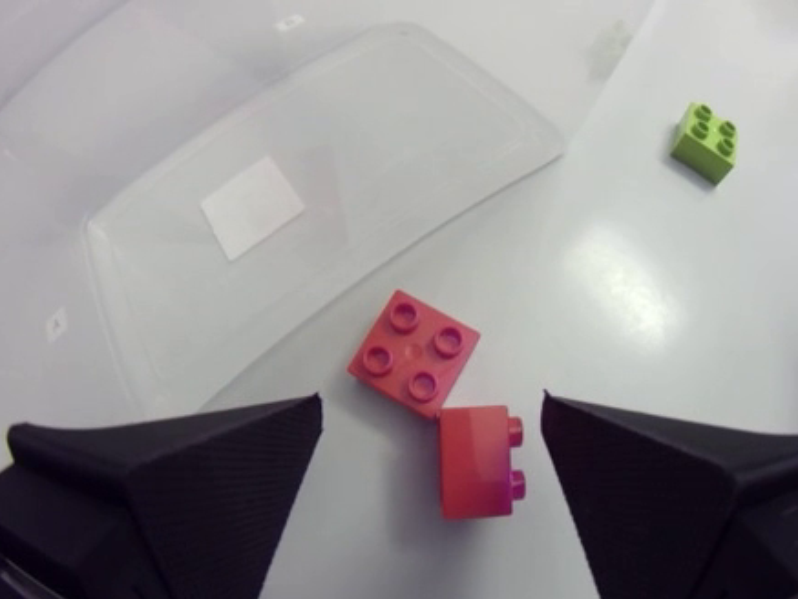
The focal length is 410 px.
Sweeping your eyes right to left across the picture, which one do you see second, the lime brick near (703, 141) or the red brick near (481, 464)? the red brick
Towing the red brick near (481, 464) and the lime brick near (703, 141) away from the lens together, is the red brick near (481, 464) the trailing one? yes
Working left-to-right across the frame, which of the red brick near (481, 464) and the lime brick near (703, 141) gets handled last, the lime brick near (703, 141) or the red brick near (481, 464)? the lime brick
